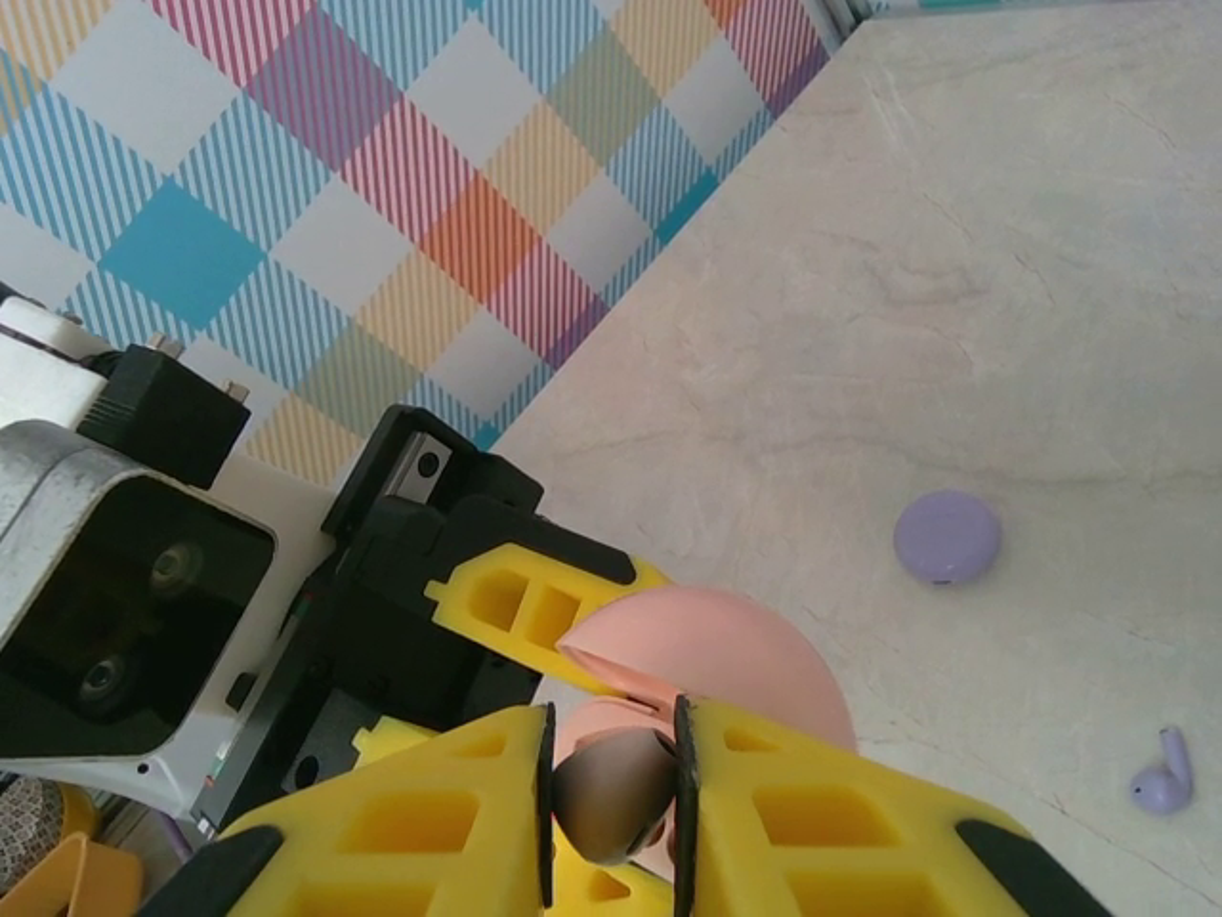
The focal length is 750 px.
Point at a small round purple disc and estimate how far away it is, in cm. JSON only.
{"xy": [948, 533], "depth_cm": 37.0}
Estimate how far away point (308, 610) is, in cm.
15.4
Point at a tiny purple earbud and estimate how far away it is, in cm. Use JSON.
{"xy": [1159, 788], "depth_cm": 27.6}
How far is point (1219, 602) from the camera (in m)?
0.30
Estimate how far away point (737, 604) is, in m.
0.11
